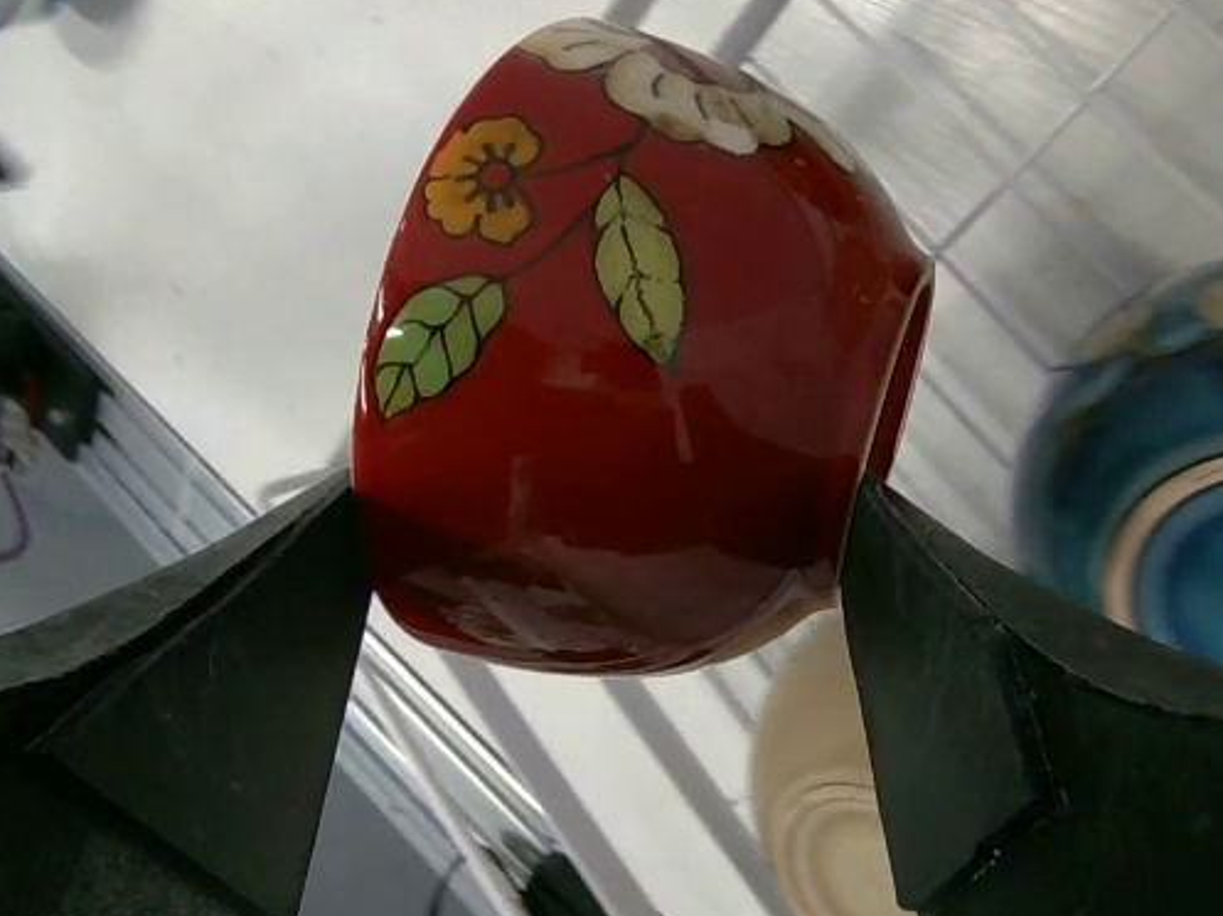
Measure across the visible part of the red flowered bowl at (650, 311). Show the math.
Real span: about 9.3 cm
Opposite edges: (558, 667), (717, 65)
Span in pixels = sqrt((717 - 558)^2 + (667 - 65)^2) = 623 px
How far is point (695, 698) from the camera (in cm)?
39.0
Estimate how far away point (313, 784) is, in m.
0.119
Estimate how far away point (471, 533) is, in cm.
12.8
